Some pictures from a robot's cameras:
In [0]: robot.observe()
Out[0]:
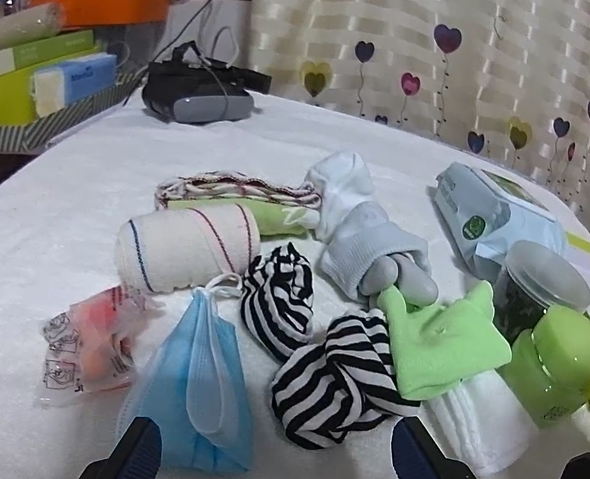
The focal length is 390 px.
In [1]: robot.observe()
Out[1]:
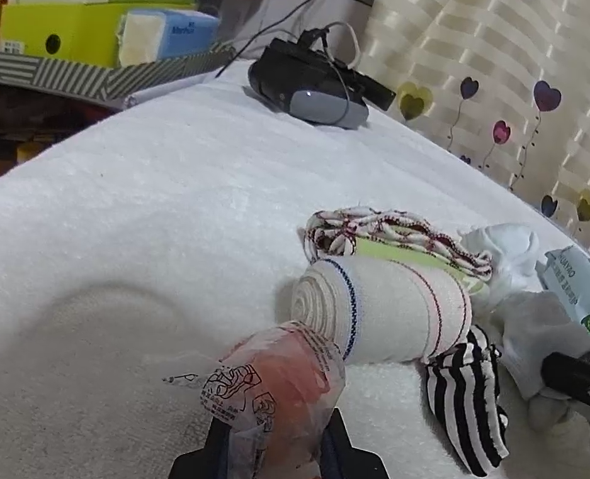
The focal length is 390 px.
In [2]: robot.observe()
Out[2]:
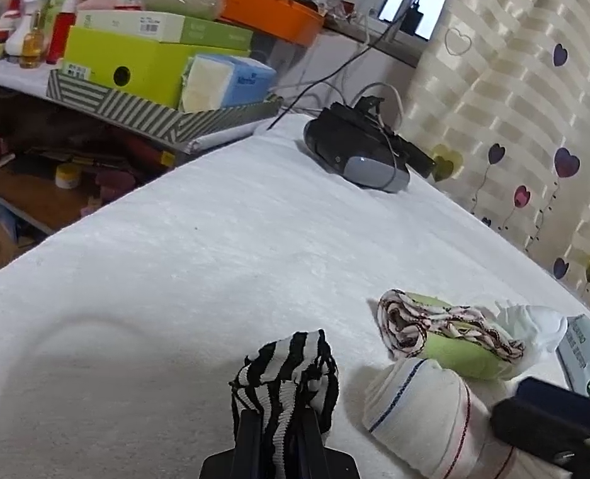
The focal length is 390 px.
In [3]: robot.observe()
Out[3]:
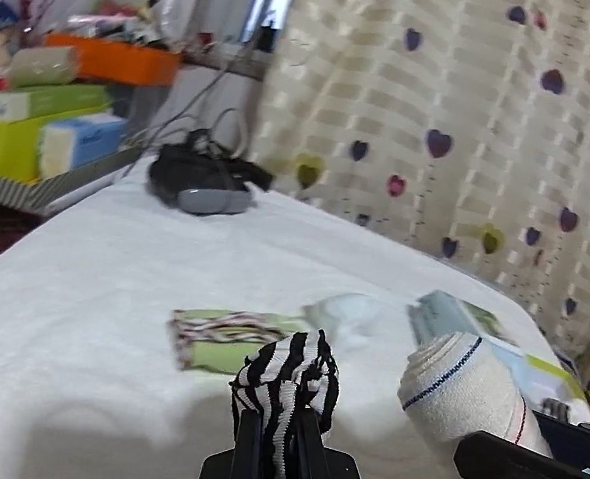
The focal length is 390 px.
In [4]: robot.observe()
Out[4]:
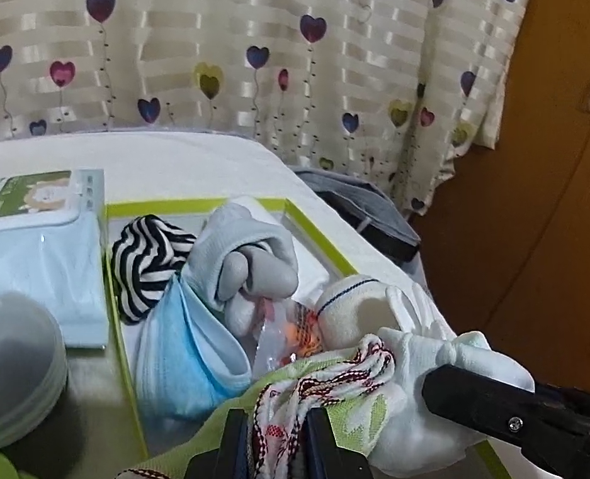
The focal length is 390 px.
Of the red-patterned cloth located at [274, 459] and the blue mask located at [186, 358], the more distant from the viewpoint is the blue mask.
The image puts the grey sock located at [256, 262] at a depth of 194 mm.
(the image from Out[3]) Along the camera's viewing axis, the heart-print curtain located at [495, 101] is 703 mm out.
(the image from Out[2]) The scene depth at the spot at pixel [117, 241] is 214 mm.
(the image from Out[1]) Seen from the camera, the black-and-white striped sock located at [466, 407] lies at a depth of 144 mm.
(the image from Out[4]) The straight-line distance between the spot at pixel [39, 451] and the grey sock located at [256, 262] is 138 mm.
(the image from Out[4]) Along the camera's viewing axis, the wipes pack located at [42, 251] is 162 mm out.
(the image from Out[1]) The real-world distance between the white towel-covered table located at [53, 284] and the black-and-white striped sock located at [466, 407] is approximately 188 mm.
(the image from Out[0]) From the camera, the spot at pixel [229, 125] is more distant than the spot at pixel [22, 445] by 367 mm.
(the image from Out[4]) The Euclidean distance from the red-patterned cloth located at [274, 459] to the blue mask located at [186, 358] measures 81 mm.
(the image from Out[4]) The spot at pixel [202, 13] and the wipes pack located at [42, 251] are 632 mm apart.
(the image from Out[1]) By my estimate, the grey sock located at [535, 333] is 179 mm from the camera.
